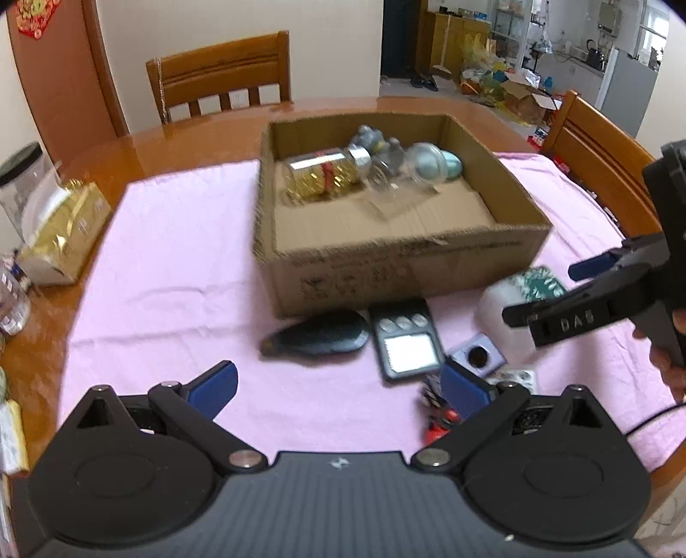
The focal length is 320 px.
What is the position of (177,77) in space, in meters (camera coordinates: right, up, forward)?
(-0.425, 0.556, 0.623)

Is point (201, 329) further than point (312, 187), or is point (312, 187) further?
point (312, 187)

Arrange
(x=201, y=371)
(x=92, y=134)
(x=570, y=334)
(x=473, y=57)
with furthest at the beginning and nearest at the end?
(x=473, y=57)
(x=92, y=134)
(x=201, y=371)
(x=570, y=334)

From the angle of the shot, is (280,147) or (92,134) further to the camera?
(92,134)

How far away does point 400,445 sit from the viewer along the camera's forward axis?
204 millimetres

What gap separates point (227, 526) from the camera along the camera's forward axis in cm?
4.0

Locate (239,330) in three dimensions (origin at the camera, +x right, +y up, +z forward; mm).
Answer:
(-83, -35, 258)

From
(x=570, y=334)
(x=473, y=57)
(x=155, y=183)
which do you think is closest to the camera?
(x=570, y=334)

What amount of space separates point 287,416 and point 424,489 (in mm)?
183

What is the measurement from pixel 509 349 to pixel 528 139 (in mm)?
1845

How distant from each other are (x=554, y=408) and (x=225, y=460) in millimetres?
88

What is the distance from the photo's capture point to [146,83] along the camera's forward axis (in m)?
1.469

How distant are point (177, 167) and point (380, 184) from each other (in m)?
0.315

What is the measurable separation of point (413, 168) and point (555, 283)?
187mm

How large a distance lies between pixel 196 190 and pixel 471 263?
1.124 ft

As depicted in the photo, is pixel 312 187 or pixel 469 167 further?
pixel 469 167

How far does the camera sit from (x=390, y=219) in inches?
12.48

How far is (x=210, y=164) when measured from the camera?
419 mm

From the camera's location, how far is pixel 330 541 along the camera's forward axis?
3.9cm

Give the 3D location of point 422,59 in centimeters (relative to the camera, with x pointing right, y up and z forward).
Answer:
(98.8, 270.3, 296.2)

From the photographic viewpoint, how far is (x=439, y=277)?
254mm

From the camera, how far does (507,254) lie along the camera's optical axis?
0.246 meters

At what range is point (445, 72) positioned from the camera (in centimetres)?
290.5
